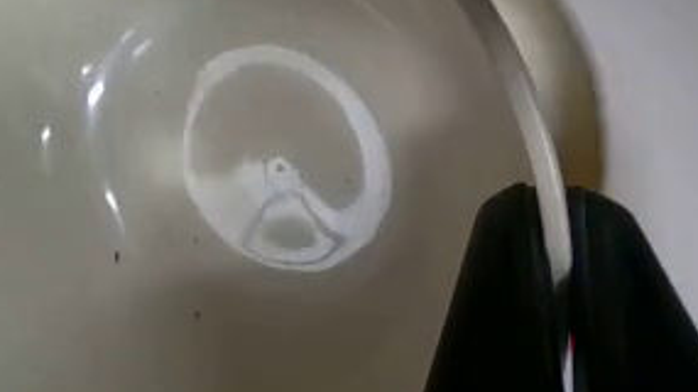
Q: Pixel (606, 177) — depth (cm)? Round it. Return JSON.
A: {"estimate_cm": 22}
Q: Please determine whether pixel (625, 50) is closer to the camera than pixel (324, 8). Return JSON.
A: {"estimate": false}
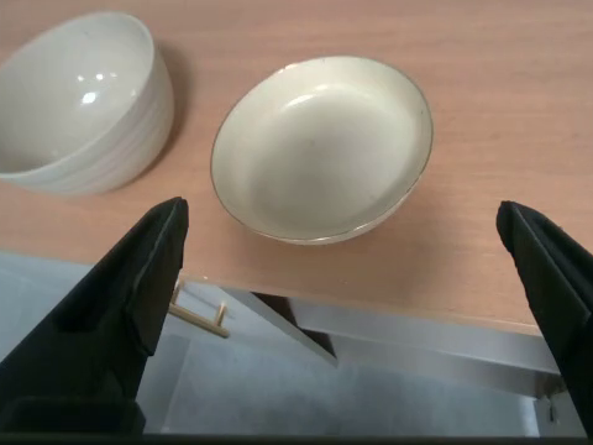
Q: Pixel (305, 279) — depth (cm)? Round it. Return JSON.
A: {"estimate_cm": 26}
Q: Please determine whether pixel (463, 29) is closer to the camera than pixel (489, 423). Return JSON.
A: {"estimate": true}
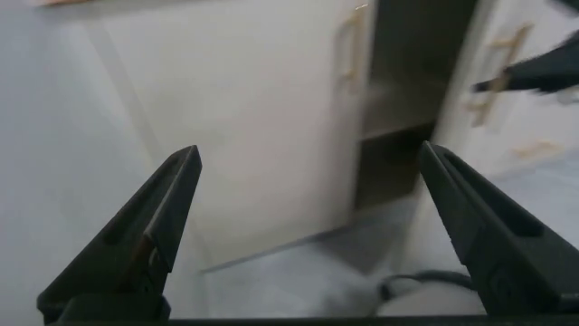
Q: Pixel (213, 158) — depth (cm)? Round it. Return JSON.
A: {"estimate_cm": 53}
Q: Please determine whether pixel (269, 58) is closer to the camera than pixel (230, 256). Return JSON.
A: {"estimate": true}
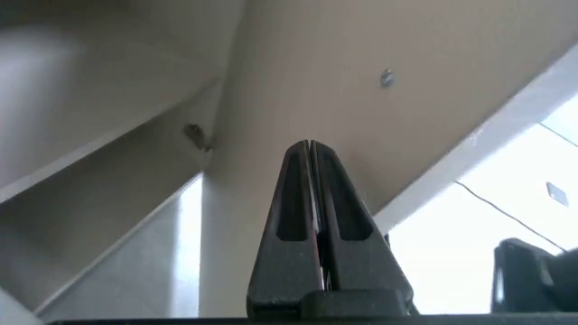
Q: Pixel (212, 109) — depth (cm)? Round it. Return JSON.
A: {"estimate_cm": 56}
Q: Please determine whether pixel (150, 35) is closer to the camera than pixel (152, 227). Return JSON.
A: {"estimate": true}
